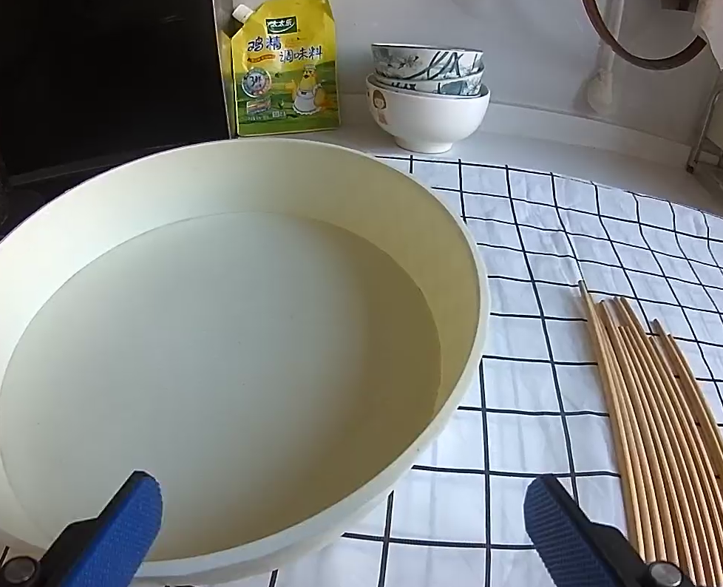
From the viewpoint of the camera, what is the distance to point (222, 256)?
0.955ft

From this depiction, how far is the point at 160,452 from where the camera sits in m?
0.183

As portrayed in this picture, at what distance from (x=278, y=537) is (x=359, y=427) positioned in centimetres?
9.5

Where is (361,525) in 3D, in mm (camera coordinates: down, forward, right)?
(103, 184, 1)

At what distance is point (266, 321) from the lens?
0.248 metres

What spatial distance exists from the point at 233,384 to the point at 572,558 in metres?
0.177

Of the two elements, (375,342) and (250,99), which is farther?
(250,99)

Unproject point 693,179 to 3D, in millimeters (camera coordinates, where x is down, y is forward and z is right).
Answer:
(-188, 531, 494)

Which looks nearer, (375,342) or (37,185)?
(375,342)

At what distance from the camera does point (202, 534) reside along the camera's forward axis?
6.10 inches

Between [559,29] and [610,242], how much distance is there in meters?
0.309

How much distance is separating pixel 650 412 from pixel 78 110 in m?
0.638

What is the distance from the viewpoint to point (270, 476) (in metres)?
0.178

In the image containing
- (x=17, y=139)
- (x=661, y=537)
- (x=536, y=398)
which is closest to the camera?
(x=661, y=537)

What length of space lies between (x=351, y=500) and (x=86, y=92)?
54.4 centimetres

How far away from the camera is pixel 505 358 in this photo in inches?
10.31

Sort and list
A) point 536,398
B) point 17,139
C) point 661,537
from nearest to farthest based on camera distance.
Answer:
point 661,537 → point 536,398 → point 17,139

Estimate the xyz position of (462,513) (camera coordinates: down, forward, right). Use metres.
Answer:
(0.100, 0.188, 0.048)

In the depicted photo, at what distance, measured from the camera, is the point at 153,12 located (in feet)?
1.254

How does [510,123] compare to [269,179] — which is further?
[510,123]

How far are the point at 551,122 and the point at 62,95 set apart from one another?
2.043ft

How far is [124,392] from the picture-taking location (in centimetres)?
20.7

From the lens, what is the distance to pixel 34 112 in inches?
17.16
